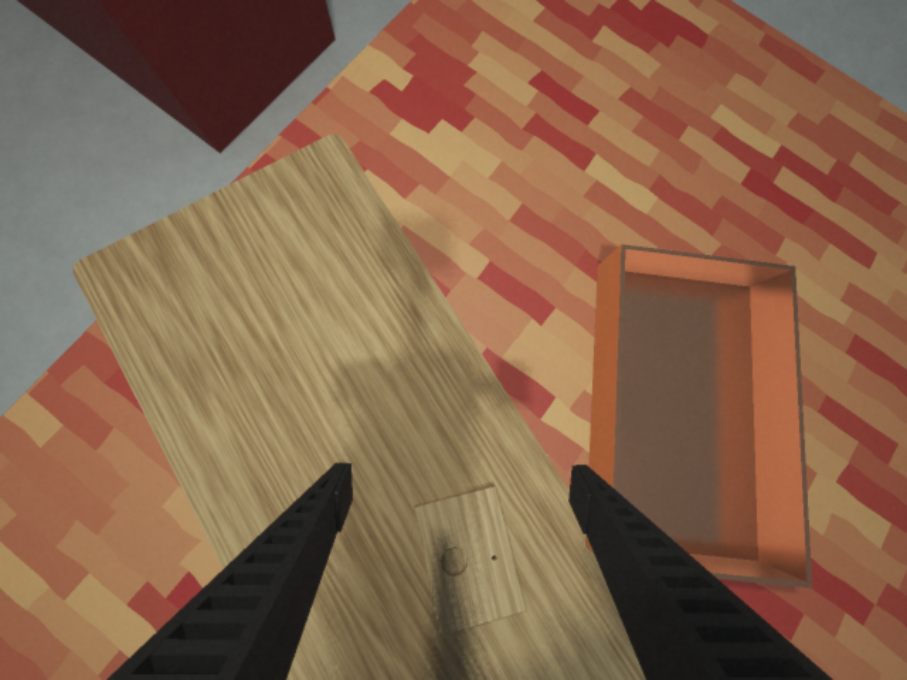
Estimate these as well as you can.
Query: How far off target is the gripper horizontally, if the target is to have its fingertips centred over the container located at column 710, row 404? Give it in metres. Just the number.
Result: 0.216
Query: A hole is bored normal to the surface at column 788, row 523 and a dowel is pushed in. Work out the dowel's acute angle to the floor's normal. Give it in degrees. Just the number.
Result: 90
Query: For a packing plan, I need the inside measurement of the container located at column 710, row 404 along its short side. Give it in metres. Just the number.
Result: 0.148
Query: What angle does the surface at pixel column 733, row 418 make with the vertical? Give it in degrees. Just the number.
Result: 90
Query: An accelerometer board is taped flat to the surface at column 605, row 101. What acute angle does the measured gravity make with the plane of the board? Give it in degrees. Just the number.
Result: 90
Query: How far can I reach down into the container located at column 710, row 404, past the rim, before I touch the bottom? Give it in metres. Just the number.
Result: 0.048
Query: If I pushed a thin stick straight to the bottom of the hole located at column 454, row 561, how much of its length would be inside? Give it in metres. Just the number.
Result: 0.006
